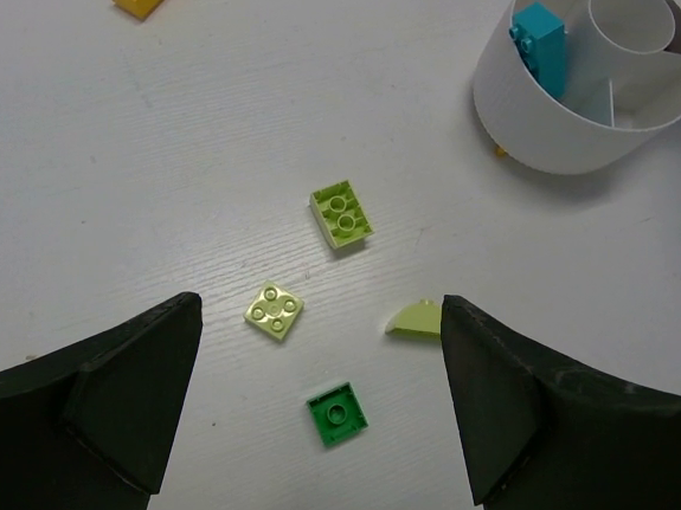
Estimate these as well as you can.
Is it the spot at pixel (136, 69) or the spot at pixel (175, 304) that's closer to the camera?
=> For the spot at pixel (136, 69) versus the spot at pixel (175, 304), closer to the camera is the spot at pixel (175, 304).
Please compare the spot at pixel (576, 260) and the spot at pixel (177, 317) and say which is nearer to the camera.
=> Between the spot at pixel (177, 317) and the spot at pixel (576, 260), the nearer to the camera turns out to be the spot at pixel (177, 317).
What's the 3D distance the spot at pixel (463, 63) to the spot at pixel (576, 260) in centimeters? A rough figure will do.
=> The segment joining the spot at pixel (463, 63) and the spot at pixel (576, 260) has a length of 20 cm.
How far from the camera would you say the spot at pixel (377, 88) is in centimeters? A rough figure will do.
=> The spot at pixel (377, 88) appears at a camera distance of 41 cm.
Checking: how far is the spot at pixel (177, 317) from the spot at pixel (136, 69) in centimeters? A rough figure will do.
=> A string stretched from the spot at pixel (177, 317) to the spot at pixel (136, 69) would measure 34 cm.
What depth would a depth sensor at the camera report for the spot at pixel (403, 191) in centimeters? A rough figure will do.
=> In camera coordinates, the spot at pixel (403, 191) has a depth of 38 cm.
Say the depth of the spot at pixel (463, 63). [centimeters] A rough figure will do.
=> As far as I can tell, the spot at pixel (463, 63) is 43 cm from the camera.
